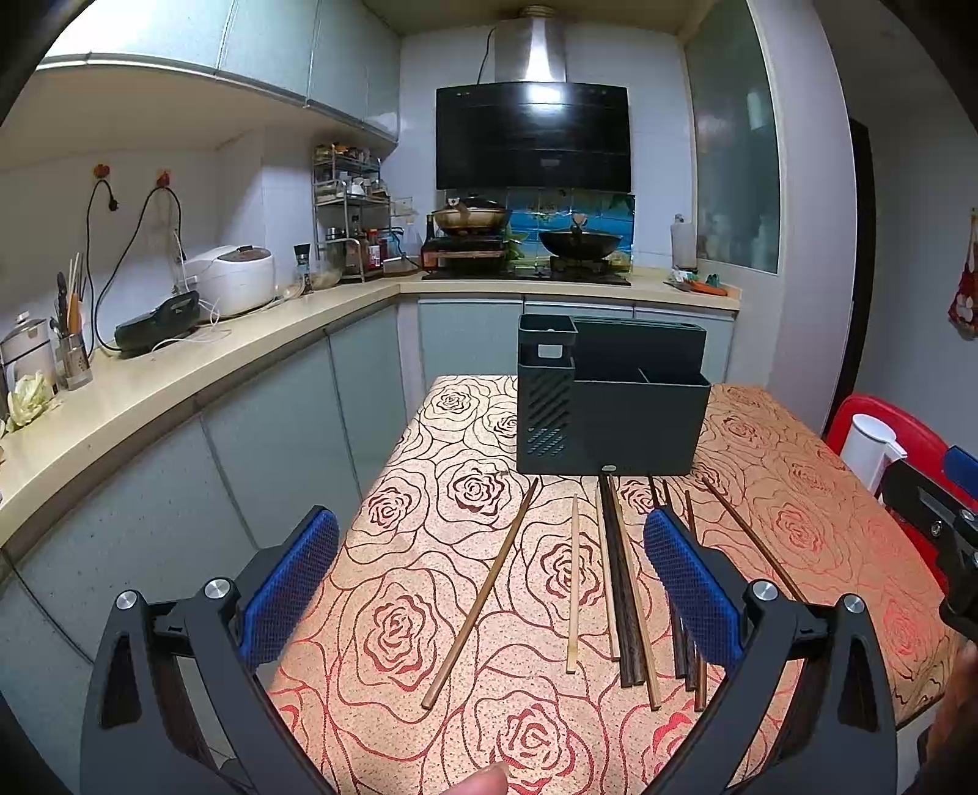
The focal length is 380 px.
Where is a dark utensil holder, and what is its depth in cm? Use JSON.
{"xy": [611, 403], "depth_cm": 36.7}
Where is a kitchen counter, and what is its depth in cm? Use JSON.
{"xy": [183, 379], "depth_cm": 43.7}
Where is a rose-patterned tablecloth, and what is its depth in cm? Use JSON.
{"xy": [397, 611], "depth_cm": 25.1}
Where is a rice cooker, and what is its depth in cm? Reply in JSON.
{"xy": [229, 278], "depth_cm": 81.6}
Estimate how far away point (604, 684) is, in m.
0.19
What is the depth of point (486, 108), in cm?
125.2
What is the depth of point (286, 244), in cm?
111.5
